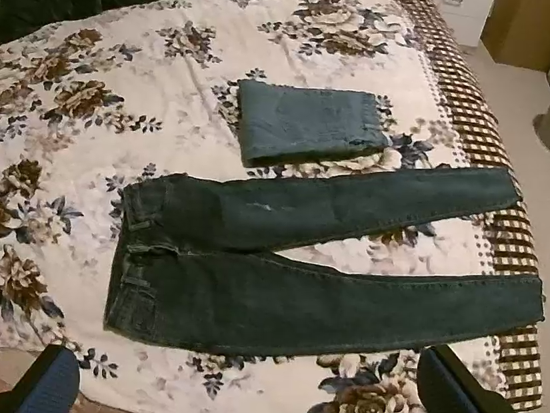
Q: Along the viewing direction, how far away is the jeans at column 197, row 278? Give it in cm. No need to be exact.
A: Around 74 cm
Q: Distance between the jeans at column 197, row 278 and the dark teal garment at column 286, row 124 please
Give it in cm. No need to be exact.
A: Around 37 cm
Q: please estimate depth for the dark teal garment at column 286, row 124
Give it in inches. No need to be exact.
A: Around 33 in
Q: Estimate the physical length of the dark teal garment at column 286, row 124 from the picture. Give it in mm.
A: Around 310 mm
